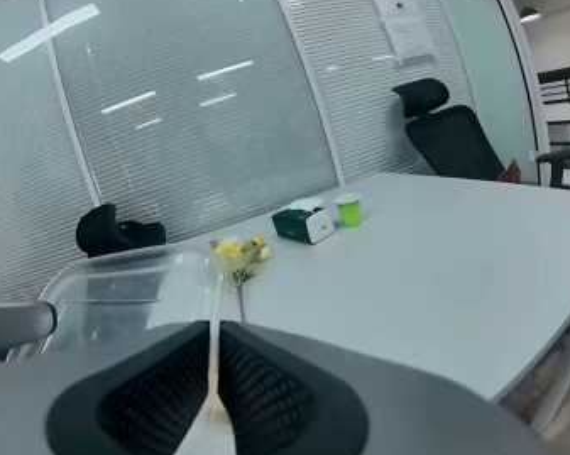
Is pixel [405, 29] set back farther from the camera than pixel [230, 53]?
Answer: yes
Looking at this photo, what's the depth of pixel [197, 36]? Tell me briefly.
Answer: Looks like 87 cm.
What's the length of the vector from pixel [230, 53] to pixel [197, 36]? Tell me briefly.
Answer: Approximately 17 cm.
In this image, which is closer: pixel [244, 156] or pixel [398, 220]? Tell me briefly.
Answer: pixel [398, 220]
